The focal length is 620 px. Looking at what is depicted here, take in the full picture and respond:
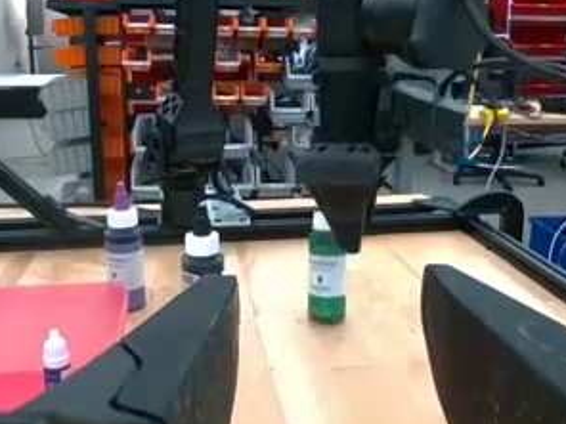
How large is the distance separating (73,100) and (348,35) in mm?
2214

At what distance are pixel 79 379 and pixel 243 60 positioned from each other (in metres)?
2.363

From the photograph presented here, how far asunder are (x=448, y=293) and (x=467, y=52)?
0.342 m

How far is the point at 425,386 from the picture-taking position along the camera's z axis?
463 millimetres

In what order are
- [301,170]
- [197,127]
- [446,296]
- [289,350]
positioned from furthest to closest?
[197,127], [289,350], [301,170], [446,296]

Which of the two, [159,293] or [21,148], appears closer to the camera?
[159,293]

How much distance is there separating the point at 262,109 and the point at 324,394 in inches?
78.69

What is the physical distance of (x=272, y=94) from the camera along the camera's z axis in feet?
7.693

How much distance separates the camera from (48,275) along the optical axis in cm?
64.8

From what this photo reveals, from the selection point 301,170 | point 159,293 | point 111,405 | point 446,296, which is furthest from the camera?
point 159,293

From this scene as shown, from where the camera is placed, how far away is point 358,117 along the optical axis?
0.465 meters

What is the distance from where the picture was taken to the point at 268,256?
0.708 metres

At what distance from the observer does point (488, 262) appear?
2.283ft

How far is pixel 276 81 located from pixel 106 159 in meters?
0.763

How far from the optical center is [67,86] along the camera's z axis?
242.2cm

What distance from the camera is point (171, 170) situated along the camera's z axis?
0.742 metres

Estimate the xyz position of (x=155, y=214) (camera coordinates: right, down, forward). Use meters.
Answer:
(-0.162, 0.003, 0.783)

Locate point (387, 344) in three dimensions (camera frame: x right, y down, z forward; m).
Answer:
(0.086, 0.110, 0.521)

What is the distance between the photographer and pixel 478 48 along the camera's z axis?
406 mm

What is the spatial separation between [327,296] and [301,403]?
0.124 meters

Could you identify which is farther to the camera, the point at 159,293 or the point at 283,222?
the point at 283,222

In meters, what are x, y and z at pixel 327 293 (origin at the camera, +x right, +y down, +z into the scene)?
(0.039, 0.070, 0.544)

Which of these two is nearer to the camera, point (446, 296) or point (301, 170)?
point (446, 296)
